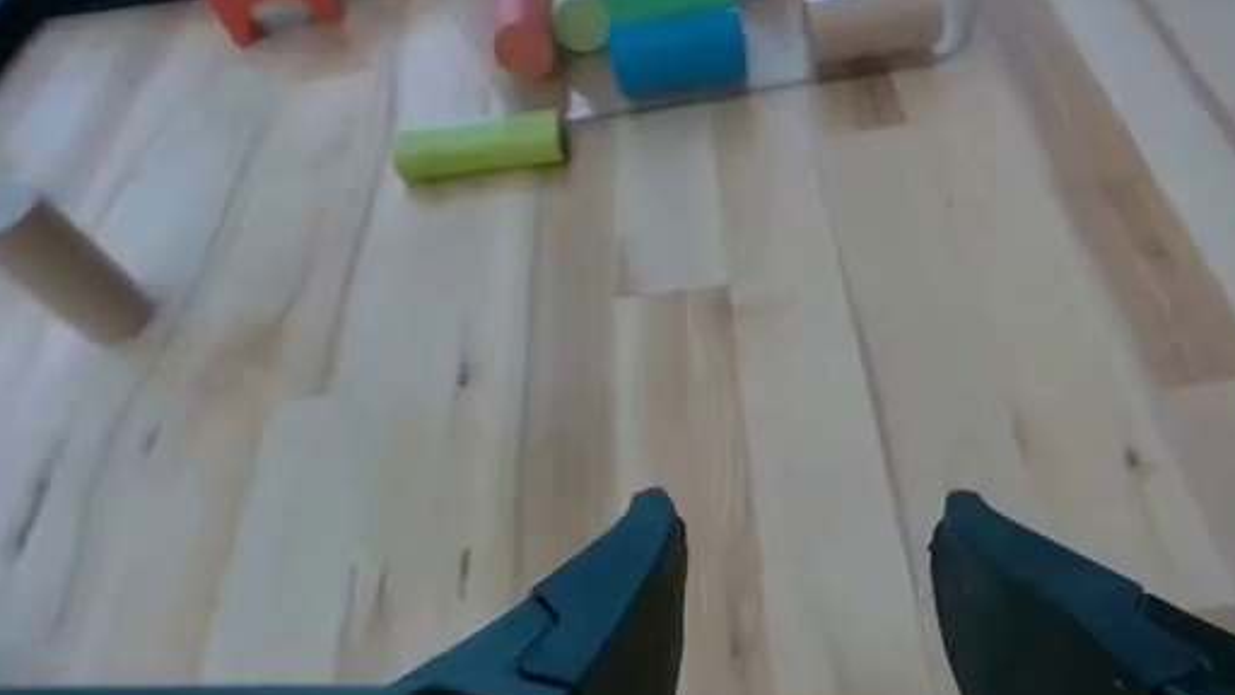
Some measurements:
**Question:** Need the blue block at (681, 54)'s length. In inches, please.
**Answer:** I'd guess 2.4 in.

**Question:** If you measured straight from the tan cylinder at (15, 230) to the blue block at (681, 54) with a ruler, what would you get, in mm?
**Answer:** Just about 264 mm.

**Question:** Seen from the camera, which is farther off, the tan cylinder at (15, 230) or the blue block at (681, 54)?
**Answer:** the blue block

